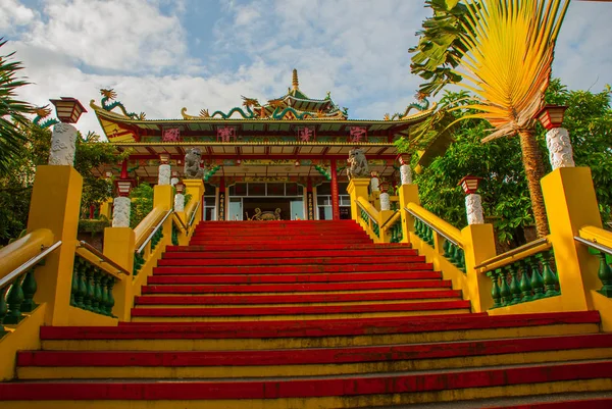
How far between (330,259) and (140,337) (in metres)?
4.33

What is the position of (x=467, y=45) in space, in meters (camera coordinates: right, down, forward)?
(3.15, -3.10, 8.95)

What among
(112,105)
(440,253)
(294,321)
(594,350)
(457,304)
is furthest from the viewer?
(112,105)

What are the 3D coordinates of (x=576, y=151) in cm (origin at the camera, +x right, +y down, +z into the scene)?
(617, -121, 1046)

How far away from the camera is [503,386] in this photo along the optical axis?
10.9ft

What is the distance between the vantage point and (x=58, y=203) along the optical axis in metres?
4.38

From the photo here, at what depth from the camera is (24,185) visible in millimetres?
12414

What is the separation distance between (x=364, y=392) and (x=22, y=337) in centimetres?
276

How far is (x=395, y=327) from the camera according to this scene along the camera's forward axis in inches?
168

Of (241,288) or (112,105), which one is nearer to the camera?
(241,288)

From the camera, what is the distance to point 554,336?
13.6 ft

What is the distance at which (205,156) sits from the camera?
21.8 meters

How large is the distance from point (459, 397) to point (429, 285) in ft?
12.8

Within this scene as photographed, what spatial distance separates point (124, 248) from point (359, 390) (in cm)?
402

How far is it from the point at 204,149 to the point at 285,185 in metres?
5.02

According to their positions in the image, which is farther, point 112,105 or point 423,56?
point 112,105

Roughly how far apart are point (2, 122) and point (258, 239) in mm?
5343

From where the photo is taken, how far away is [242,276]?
712cm

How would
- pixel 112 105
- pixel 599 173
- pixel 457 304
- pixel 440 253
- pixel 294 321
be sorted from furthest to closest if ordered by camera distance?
pixel 112 105, pixel 599 173, pixel 440 253, pixel 457 304, pixel 294 321

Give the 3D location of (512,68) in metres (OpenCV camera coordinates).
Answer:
(3.51, -2.31, 7.80)

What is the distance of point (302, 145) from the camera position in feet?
68.4

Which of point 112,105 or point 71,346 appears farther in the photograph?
point 112,105

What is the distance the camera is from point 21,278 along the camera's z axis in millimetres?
3893
